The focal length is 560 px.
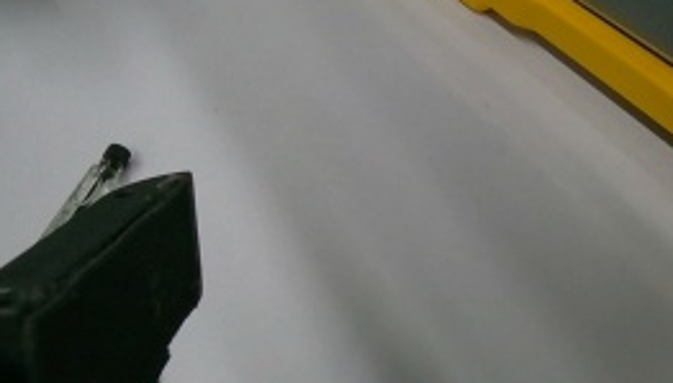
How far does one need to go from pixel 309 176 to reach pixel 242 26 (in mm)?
94

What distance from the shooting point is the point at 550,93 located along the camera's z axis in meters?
0.207

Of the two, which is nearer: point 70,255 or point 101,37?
point 70,255

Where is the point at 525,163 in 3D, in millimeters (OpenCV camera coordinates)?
(66, -10, 189)

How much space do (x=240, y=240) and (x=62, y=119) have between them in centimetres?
9.9

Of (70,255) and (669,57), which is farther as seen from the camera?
(669,57)

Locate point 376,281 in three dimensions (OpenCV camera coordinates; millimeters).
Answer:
(13, 27, 172)

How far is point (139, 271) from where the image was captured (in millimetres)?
77

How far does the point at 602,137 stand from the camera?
191 millimetres

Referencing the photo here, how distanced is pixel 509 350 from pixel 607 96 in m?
0.110

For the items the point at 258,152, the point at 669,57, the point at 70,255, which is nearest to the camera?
the point at 70,255

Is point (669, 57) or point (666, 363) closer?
point (666, 363)

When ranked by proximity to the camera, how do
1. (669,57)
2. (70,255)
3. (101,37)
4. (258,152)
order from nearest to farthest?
(70,255) → (669,57) → (258,152) → (101,37)

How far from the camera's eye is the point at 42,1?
28.7 cm

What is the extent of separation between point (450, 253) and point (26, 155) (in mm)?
162

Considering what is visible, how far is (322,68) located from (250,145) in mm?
47

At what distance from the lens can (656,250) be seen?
0.537 feet

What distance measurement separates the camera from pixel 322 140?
0.684 ft

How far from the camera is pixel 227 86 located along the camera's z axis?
0.233m

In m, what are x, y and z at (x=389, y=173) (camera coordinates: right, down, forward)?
(0.019, -0.006, 0.195)

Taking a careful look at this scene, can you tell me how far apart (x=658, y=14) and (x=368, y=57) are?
0.112 meters

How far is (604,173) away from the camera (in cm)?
18.2

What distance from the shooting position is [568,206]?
0.581 feet
